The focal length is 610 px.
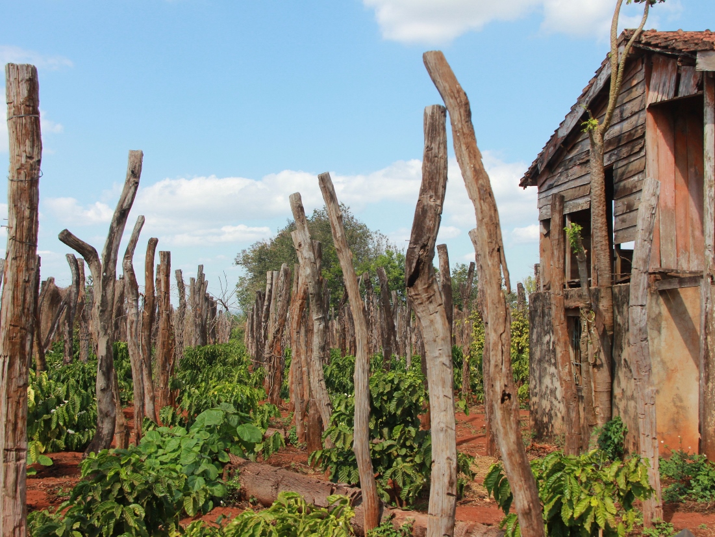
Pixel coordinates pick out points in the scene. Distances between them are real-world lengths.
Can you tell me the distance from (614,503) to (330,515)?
1.98m

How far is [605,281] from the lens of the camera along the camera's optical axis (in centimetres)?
825

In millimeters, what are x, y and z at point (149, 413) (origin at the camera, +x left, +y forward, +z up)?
(3130, 9127, -2171)

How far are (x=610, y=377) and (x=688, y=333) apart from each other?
4.21 ft

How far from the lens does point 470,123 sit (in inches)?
161

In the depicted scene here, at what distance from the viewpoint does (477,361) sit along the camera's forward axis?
1642 centimetres

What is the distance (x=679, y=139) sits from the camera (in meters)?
8.90

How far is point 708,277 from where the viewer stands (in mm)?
7440

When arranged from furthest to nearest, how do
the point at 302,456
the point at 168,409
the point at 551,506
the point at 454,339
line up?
1. the point at 454,339
2. the point at 302,456
3. the point at 168,409
4. the point at 551,506

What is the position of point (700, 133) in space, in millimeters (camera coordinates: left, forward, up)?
(-5078, 8909, 1995)

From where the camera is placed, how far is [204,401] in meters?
7.29

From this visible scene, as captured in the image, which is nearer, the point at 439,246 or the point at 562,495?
the point at 562,495

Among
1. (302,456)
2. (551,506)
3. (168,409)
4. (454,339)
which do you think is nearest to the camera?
(551,506)

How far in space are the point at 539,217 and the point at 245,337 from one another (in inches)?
500

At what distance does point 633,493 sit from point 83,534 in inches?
150

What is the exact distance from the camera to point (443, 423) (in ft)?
14.6

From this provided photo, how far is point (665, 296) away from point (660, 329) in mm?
481

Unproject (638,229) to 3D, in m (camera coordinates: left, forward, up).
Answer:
(-3.00, 6.43, 0.41)

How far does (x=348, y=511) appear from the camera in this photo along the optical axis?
166 inches

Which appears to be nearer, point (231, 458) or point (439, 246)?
point (231, 458)

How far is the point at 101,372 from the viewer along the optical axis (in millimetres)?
7094

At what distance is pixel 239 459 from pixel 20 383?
12.3 feet
